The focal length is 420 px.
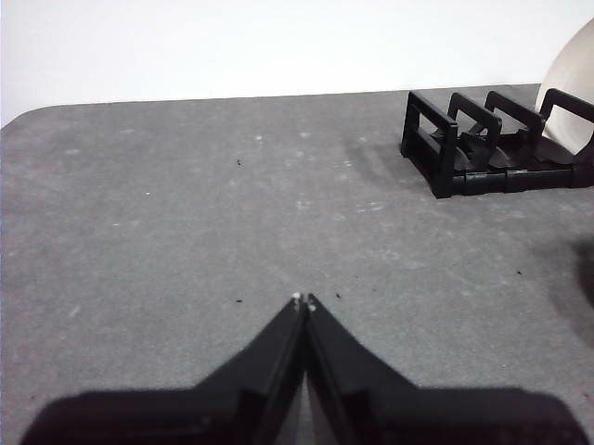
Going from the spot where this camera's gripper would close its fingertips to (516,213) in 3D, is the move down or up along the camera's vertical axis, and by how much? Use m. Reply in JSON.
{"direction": "up", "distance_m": 0.036}

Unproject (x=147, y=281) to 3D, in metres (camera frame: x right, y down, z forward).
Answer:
(-0.121, 0.045, 0.327)

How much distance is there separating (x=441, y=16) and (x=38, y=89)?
2.230 ft

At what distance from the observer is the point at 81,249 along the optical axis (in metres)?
0.362

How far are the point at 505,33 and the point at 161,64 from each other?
60.2 centimetres

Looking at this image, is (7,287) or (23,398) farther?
(7,287)

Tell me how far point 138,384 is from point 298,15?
622mm

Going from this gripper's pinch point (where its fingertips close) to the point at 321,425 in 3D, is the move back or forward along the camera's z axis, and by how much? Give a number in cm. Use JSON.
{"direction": "back", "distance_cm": 3.7}

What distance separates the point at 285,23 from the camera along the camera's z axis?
0.690 m

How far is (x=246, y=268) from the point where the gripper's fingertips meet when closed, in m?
0.212

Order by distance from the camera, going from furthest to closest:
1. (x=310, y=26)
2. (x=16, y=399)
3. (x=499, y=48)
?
(x=499, y=48) → (x=310, y=26) → (x=16, y=399)

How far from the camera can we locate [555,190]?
45.2 centimetres

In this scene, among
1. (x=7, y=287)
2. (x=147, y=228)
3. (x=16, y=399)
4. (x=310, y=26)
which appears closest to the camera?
(x=16, y=399)

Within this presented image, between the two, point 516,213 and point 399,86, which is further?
point 399,86

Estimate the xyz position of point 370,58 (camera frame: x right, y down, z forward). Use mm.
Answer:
(117, -289, 743)

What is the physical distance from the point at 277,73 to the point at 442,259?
503mm

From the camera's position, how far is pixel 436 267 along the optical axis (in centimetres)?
34.2

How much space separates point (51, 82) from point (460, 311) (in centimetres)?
70.7

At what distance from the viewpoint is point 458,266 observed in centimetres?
34.4

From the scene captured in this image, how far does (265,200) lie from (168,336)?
0.615ft

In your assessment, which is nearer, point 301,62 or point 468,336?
point 468,336

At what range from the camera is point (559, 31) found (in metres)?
0.771

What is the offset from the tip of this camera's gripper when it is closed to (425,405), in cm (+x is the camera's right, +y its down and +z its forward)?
(1.6, -0.3, -7.8)

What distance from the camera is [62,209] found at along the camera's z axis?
41.8cm

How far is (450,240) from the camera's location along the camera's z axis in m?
0.374

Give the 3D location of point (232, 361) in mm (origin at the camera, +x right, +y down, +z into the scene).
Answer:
(-15, 29, 90)

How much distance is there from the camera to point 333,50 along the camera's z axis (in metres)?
0.725
